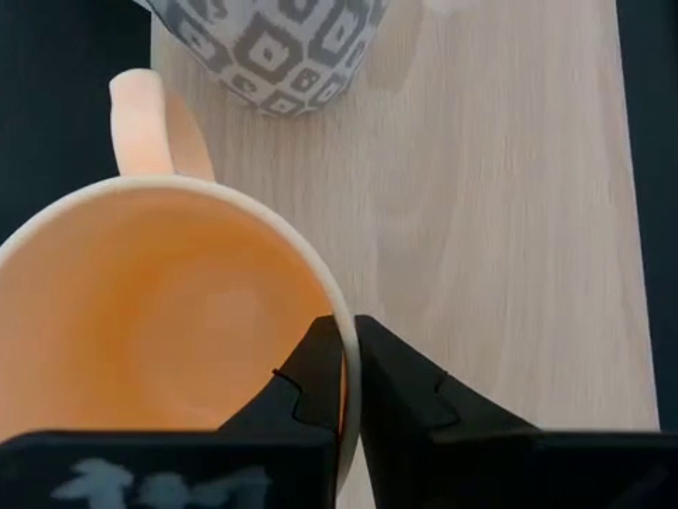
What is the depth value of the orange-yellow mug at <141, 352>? 13.8 cm
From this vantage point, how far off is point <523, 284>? 18.4 cm
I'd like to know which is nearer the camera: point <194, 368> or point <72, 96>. point <194, 368>
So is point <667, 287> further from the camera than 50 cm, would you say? no
